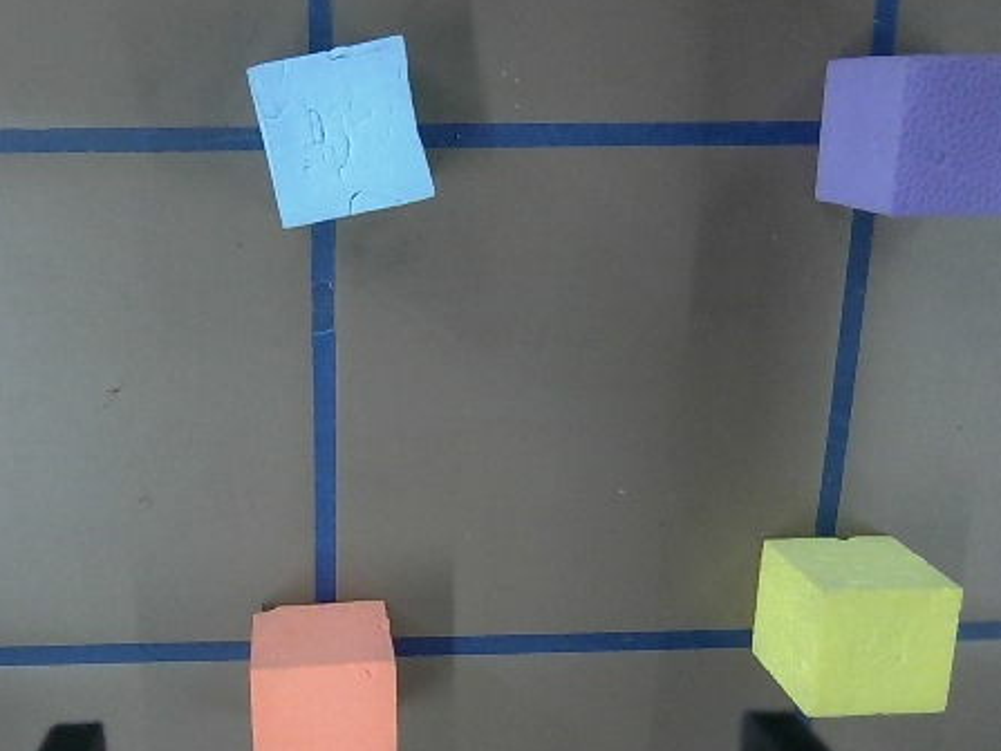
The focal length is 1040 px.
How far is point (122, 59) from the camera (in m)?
0.428
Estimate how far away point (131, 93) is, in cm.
43.2
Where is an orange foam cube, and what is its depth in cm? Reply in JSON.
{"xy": [325, 696], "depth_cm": 43.5}
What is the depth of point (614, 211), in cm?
45.3
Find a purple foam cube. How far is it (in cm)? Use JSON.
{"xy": [930, 131], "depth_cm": 39.0}
